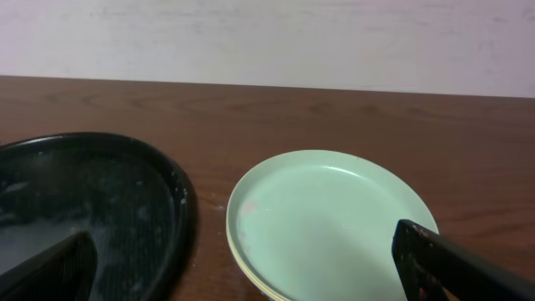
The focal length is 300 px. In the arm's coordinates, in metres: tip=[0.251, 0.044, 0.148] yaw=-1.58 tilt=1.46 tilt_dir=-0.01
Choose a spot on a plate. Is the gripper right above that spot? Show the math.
Plate: at (319, 203)
Going straight down, the gripper lands: below the picture
Error right in the picture ≈ 0.081 m
Error up in the picture ≈ 0.175 m
Picture right, in the arm's axes = (cos(yaw), sin(yaw)) = (cos(-1.58), sin(-1.58)) = (-0.009, -1.000)
Picture up, in the arm's axes = (-sin(yaw), cos(yaw)) = (1.000, -0.009)
Move = error right × picture right + error up × picture up = 0.081 × (-0.009, -1.000) + 0.175 × (1.000, -0.009) = (0.174, -0.083) m
Goal = tip + move = (0.251, 0.044) + (0.174, -0.083) = (0.425, -0.039) m
Length of the move = √(0.174² + (-0.083)²) = 0.193 m
Lined up (within 0.02 m)? 0.193 ≥ 0.02, so no
